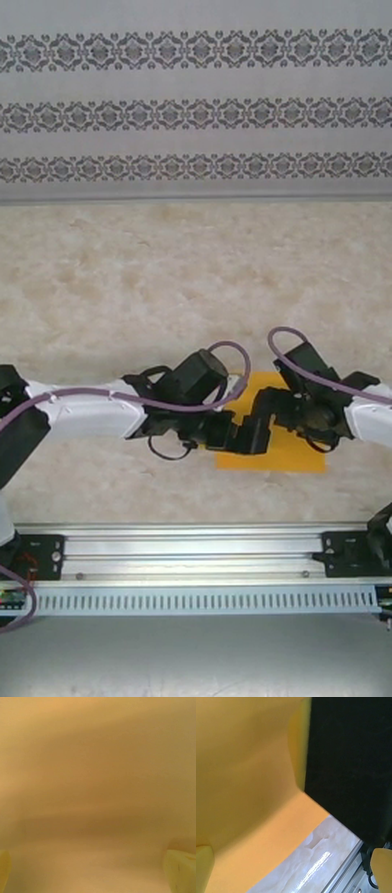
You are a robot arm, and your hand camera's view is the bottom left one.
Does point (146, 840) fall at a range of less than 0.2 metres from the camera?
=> Yes
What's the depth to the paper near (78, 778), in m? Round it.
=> 0.10
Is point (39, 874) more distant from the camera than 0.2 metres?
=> No
